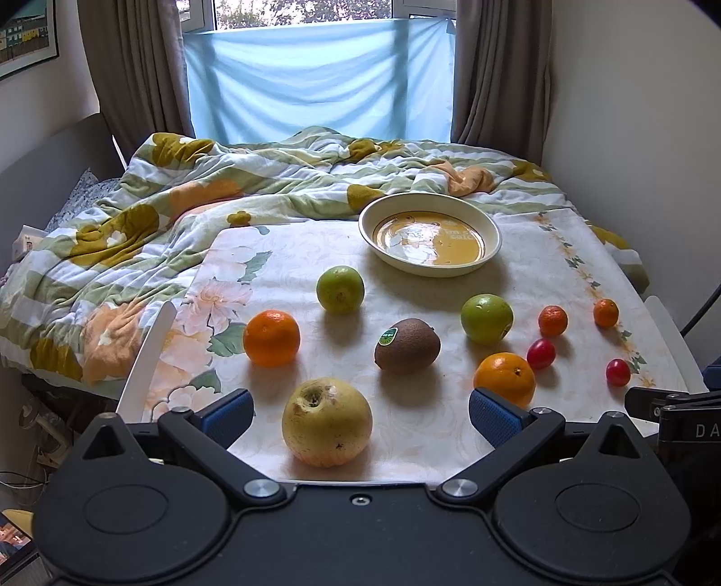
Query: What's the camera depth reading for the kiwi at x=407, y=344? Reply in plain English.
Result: The camera is separated from the kiwi at x=407, y=344 by 29.4 cm.
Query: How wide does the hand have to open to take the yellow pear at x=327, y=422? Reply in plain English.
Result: To fit around the yellow pear at x=327, y=422, the fingers should spread 6.7 cm.
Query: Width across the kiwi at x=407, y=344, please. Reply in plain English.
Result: A gripper closing on the kiwi at x=407, y=344 needs an opening of about 5.8 cm.
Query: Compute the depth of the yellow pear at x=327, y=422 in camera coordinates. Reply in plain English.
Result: The yellow pear at x=327, y=422 sits 22.3 cm from the camera.
